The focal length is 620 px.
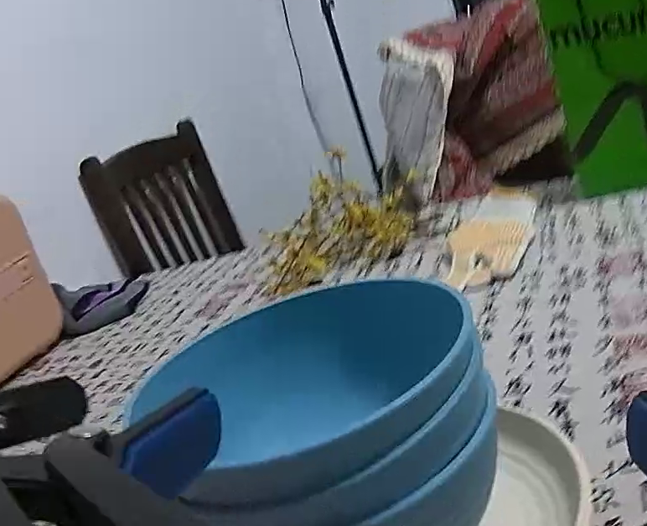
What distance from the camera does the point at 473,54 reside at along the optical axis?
1212 mm

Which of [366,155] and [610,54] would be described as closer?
[610,54]

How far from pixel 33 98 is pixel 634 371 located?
1.194m

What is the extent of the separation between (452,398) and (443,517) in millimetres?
46

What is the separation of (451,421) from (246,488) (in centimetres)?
7.4

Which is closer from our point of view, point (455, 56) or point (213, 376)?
point (213, 376)

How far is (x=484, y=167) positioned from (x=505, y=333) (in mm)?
901

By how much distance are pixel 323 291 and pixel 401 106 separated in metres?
1.041

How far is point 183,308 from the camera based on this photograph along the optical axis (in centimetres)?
86.7

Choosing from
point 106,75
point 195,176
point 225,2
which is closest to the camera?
point 106,75

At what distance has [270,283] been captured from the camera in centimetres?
84.7

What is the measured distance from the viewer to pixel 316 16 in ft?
6.694

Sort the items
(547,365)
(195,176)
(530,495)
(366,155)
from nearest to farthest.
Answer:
1. (530,495)
2. (547,365)
3. (195,176)
4. (366,155)

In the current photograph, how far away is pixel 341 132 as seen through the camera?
2129 mm

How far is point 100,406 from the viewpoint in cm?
63.2

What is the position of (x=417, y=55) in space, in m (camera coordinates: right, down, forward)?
(0.202, -0.463, 1.331)

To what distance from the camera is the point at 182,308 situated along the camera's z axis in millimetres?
871

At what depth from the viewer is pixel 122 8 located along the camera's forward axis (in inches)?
56.30

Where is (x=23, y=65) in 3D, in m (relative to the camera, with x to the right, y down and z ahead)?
(-0.632, -0.393, 1.133)

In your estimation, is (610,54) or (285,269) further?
(285,269)

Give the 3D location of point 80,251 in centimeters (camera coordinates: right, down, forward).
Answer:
(-50.2, -2.1, 121.4)

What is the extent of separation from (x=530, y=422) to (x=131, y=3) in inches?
59.49

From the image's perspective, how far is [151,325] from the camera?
848mm
